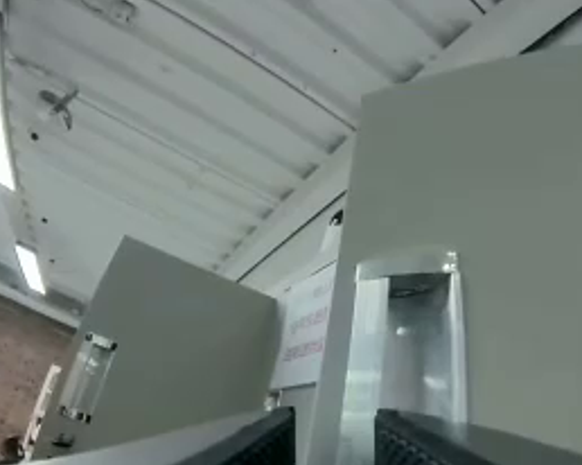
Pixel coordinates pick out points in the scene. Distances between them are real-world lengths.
line length the spot at pixel (62, 407) to the spot at pixel (102, 199): 2.4 metres
nearest pick (the spot at pixel (120, 19), the spot at pixel (276, 319)): the spot at pixel (276, 319)
est. distance the spot at pixel (120, 19) to the spot at pixel (276, 319): 1.5 metres
